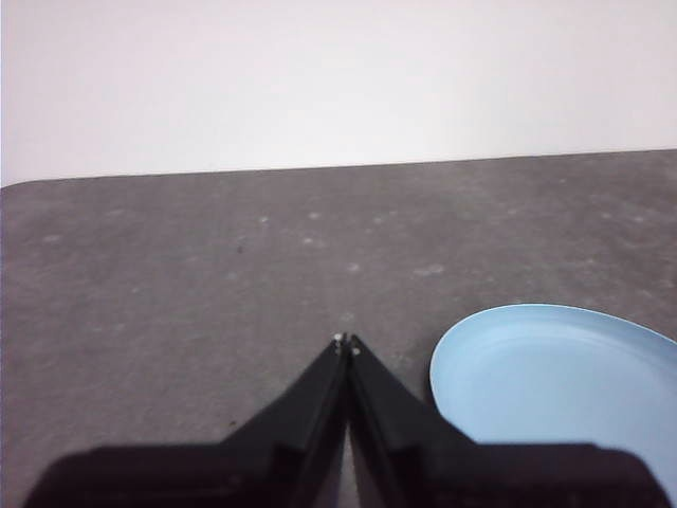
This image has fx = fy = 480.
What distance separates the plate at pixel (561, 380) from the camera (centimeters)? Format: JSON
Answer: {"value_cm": 35.1}
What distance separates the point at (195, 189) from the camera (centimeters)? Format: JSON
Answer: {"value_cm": 69.5}
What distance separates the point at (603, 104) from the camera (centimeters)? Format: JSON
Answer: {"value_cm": 86.5}
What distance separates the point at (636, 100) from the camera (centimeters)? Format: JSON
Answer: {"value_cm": 87.5}
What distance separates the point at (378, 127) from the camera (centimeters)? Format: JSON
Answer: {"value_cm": 79.4}
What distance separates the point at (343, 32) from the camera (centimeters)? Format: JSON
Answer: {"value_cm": 71.6}
